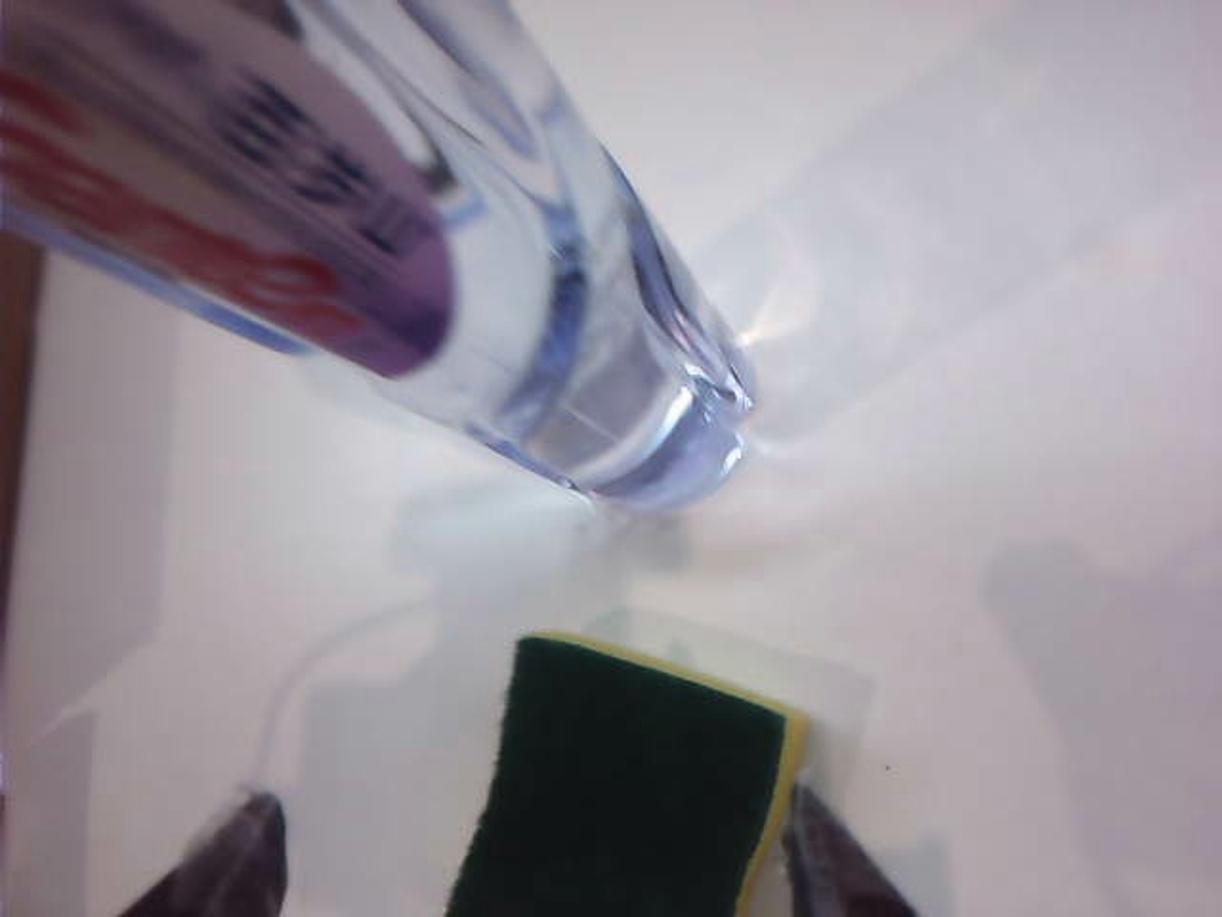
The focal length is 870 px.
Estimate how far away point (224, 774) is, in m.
0.278
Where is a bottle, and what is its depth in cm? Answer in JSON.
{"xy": [371, 182], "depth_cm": 9.5}
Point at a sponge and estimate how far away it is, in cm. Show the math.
Pixel: (642, 782)
Endpoints: (496, 771), (769, 844)
Span in the image = √((769 − 496)² + (844 − 771)²) = 283 px
Real span ≈ 6.7 cm
Depth = focal length × real span / span in the image = 870 × 6.7 / 283 = 20.6 cm
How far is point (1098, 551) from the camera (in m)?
0.203
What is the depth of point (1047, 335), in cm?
21.6
